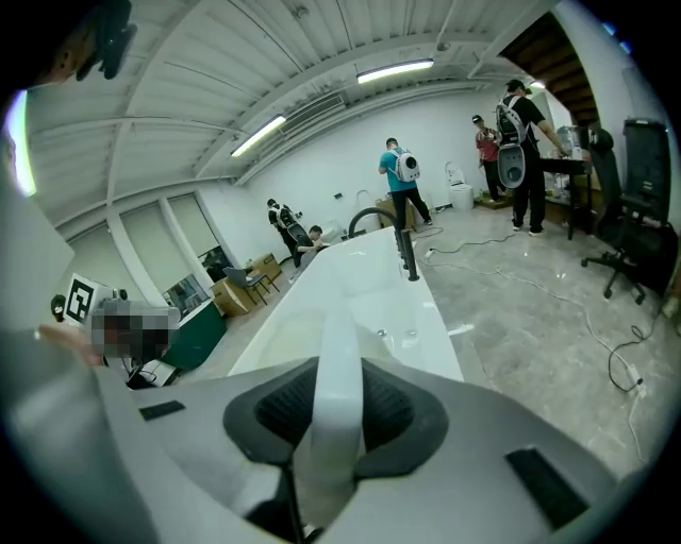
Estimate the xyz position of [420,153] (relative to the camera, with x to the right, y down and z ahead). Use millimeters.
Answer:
(1632, -2574, 2580)

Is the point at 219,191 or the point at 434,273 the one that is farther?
the point at 219,191

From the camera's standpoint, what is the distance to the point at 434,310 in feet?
1.32

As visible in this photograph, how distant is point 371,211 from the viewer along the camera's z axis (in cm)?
55.6

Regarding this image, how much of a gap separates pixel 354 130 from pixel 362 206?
5.450ft

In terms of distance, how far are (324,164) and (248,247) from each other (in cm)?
249.3

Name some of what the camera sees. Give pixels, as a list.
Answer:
- white handle (338, 394)
- bathtub (351, 309)

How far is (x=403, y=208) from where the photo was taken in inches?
97.34

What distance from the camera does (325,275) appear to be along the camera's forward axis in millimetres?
1410

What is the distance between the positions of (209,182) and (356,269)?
3.66 m

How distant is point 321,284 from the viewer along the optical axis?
4.294 ft

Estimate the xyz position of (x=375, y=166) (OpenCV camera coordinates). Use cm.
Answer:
(71.9, -236.5, 290.3)

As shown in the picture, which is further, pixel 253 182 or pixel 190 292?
pixel 253 182

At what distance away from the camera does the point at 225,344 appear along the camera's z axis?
5.959ft

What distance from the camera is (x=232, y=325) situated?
218.9cm

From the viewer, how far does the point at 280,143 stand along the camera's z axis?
2.61 m

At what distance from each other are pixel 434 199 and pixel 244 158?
423.3 centimetres

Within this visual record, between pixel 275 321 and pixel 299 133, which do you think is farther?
pixel 299 133
